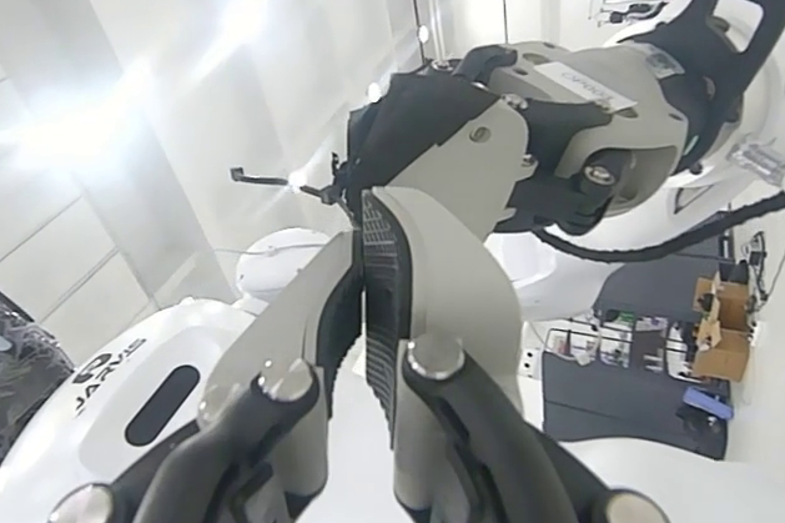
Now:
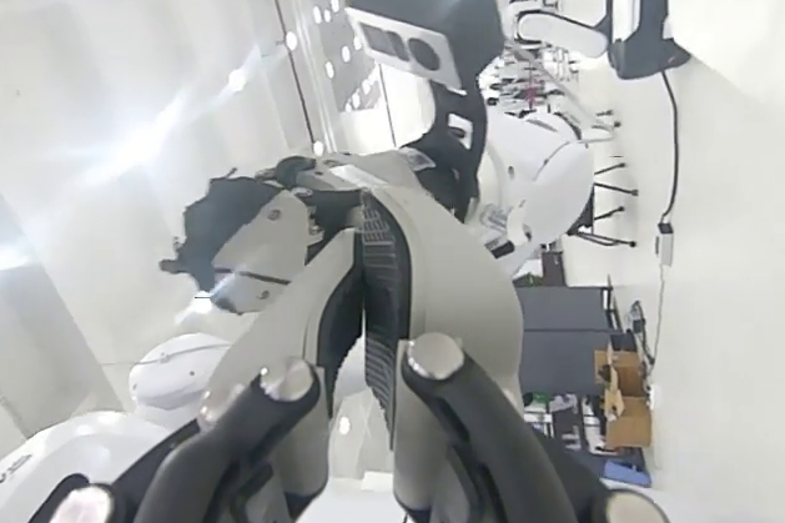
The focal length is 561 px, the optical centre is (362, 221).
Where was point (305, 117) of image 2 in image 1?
out of view
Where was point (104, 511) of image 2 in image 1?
on the gripper
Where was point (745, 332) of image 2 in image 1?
out of view
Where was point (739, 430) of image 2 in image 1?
out of view
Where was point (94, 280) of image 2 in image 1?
[198, 152]
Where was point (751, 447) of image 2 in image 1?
out of view
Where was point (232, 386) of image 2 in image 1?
on the gripper
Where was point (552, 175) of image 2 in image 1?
out of view
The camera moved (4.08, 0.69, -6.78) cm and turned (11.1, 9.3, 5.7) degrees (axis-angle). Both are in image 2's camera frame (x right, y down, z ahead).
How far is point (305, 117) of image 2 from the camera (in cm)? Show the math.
In image 1: out of view, so can't triangulate
Estimated depth ≈ 842.0 cm
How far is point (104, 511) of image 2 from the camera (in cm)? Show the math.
In image 1: it moves with the camera, so can't triangulate
Estimated depth ≈ 6.7 cm
